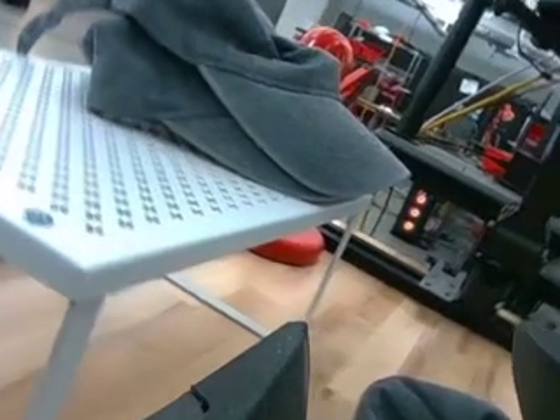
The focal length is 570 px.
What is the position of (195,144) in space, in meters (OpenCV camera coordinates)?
(-0.048, -0.038, 0.346)

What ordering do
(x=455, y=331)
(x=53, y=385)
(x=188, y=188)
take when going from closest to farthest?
(x=53, y=385)
(x=188, y=188)
(x=455, y=331)

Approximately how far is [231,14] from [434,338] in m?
0.445

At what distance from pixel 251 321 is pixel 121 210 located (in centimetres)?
30.2

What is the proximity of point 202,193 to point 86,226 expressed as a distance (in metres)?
0.092

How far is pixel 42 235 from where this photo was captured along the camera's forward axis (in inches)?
7.33

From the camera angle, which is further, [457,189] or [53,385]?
[457,189]

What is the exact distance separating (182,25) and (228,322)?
25.5 cm

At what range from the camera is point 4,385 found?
327 millimetres

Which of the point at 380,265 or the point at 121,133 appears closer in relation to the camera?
the point at 121,133

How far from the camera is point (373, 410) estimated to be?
363 millimetres

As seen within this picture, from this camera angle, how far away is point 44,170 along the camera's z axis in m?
0.236

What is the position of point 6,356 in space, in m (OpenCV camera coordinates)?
(-0.158, 0.086, 0.351)

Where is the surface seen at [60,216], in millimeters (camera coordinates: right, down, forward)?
(-73, 3, 203)

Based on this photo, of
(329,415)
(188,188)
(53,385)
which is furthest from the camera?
(329,415)

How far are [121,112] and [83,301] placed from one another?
18.2 centimetres

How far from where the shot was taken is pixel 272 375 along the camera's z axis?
0.081 meters

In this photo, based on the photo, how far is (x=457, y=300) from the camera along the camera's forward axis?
726 millimetres

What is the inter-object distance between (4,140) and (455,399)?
0.318 meters

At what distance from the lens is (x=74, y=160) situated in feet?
0.858

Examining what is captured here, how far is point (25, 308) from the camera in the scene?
39.9 cm

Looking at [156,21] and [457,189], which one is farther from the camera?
[457,189]

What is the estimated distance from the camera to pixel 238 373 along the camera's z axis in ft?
0.267
